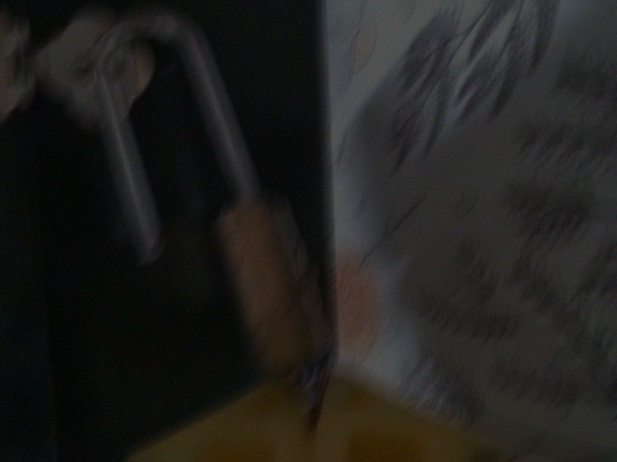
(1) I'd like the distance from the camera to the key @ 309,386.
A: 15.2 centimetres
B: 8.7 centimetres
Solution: B
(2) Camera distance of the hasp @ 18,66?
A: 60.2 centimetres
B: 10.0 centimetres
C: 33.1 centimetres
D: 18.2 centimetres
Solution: B
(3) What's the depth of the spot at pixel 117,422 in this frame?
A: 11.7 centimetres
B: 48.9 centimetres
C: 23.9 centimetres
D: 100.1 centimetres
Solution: A
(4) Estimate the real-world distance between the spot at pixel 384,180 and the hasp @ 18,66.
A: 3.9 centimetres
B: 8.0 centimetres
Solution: B
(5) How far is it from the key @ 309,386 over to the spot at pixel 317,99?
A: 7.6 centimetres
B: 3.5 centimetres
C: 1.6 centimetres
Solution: A
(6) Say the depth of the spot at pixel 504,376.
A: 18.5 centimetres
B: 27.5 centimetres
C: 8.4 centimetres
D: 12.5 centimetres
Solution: C
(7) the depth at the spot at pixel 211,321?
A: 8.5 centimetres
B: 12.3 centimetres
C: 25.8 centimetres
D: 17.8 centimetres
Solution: B
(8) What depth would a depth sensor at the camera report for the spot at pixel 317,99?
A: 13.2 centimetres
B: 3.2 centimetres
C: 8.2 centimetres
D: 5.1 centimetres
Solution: A
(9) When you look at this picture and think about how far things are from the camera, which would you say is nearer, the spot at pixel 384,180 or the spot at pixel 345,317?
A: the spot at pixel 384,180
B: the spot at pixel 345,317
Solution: A
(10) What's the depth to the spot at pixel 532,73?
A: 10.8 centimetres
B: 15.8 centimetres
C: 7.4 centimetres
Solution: C
